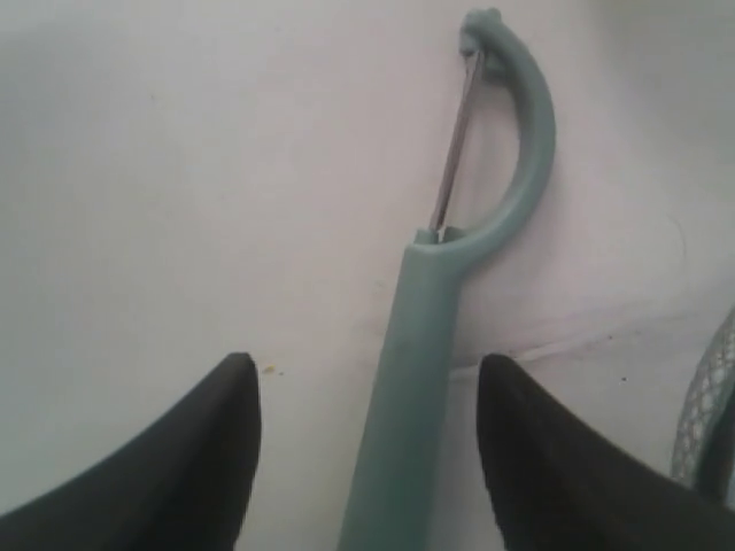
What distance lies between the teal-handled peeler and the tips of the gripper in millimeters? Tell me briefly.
roughly 44 mm
